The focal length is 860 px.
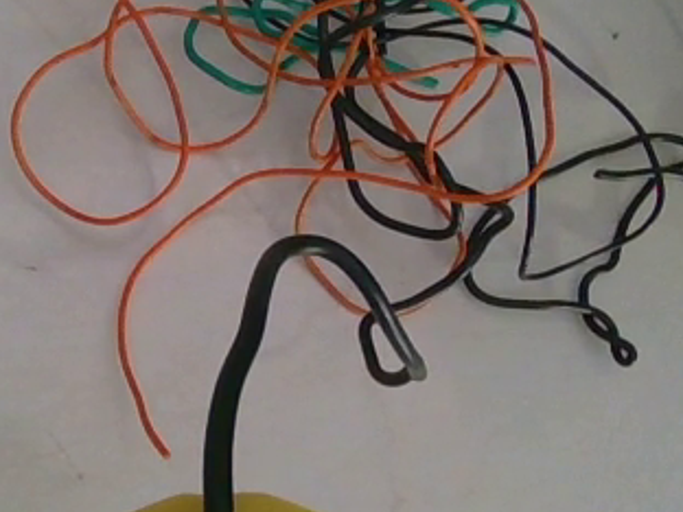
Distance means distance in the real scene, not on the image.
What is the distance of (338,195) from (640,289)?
103 mm

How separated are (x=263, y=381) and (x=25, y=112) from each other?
9.6 centimetres

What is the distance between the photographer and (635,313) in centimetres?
28.1

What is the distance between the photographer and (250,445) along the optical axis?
22.5 centimetres

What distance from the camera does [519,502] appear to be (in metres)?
0.252

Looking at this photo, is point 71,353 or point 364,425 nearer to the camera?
point 71,353

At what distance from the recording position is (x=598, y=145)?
0.291 metres

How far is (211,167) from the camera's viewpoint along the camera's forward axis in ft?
0.776

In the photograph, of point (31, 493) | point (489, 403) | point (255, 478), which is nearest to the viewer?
point (31, 493)

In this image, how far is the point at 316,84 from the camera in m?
0.252

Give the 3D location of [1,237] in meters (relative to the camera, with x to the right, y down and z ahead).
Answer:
(-0.087, -0.005, 0.210)

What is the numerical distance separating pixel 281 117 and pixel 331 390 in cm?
7.9

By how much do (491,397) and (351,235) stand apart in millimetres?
61

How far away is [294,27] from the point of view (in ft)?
0.812

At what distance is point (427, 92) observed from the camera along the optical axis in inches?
10.65

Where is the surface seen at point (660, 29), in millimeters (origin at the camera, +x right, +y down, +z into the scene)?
(108, -78, 313)

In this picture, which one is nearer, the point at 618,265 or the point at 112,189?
the point at 112,189

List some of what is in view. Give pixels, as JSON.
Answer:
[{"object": "black cable", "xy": [239, 375]}]
